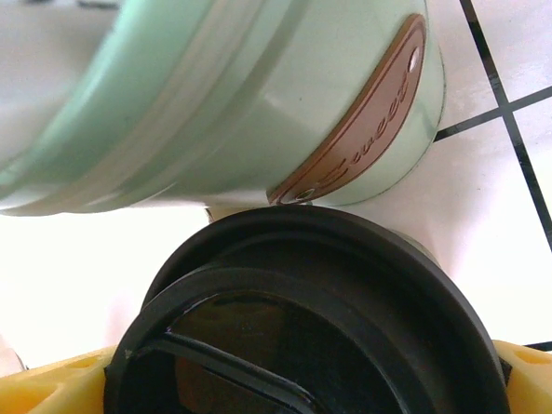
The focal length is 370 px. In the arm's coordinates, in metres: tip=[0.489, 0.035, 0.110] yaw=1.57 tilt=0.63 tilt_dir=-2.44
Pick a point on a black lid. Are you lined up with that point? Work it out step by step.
Black lid: at (306, 344)
Spot straight below the gripper: (305, 362)
Offset right in the picture ≈ 0.013 m
Offset up in the picture ≈ 0.015 m
Picture right, in the arm's axes = (cos(yaw), sin(yaw)) = (cos(1.57), sin(1.57)) = (0.001, 1.000)
Picture up, in the arm's axes = (-sin(yaw), cos(yaw)) = (-1.000, 0.001)
Move = offset right · picture right + offset up · picture up = 0.013 · (0.001, 1.000) + 0.015 · (-1.000, 0.001) = (-0.015, 0.013) m
Target = tip + move = (0.489, 0.035) + (-0.015, 0.013) = (0.474, 0.048) m
Distance to move = √((-0.015)² + 0.013²) = 0.01985 m
Lined up (within 0.02 m)? 0.01985 < 0.02, so yes
